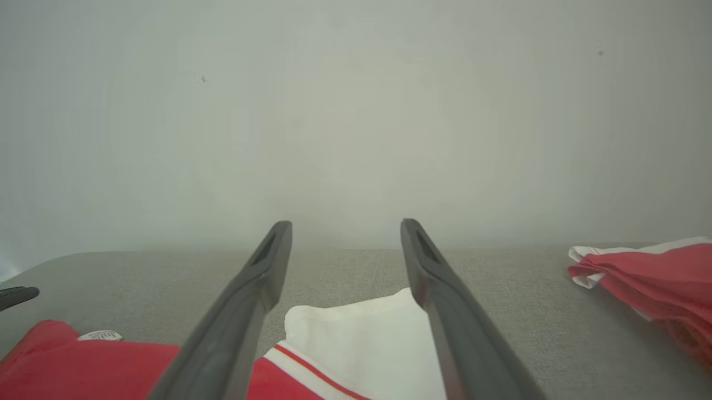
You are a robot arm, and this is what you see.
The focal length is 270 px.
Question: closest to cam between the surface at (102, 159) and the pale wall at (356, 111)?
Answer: pale wall at (356, 111)

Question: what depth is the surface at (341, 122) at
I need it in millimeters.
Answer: 448

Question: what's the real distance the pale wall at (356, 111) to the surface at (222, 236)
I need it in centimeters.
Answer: 38.6

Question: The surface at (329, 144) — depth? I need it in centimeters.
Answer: 46.7

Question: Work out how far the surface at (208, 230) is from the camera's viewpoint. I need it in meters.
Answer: 0.586

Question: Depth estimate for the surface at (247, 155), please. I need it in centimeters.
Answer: 50.0

